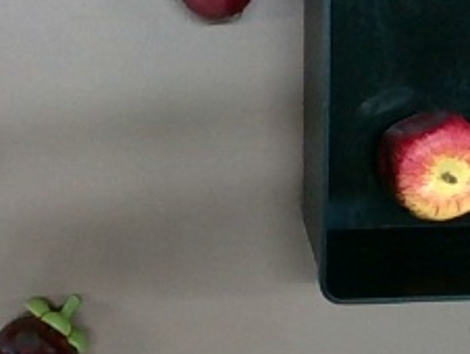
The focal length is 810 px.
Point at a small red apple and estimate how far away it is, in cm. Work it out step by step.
Location: (437, 167)
Endpoints: (419, 113), (454, 217)
Size in pixels = sqrt((454 - 419)**2 + (217 - 113)**2) = 110 px
Real size ~ 7.0 cm
Distance = focal length * real size / size in pixels = 810 * 7.0 / 110 = 51.5 cm
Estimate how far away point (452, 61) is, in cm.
56.0
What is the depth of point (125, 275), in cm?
58.3
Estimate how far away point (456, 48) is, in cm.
55.8
